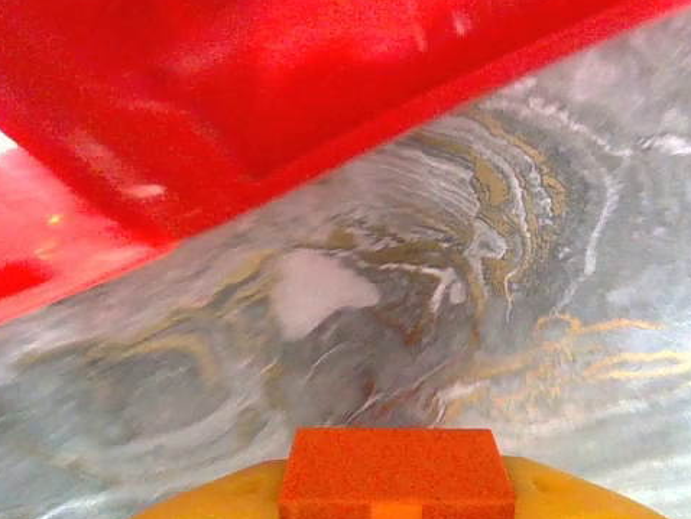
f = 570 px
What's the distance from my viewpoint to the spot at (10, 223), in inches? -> 4.6
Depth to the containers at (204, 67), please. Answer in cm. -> 11.0
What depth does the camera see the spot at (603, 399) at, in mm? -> 118
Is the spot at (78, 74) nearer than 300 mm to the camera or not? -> yes
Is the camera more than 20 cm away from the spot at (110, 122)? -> no
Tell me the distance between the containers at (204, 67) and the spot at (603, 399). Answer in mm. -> 106
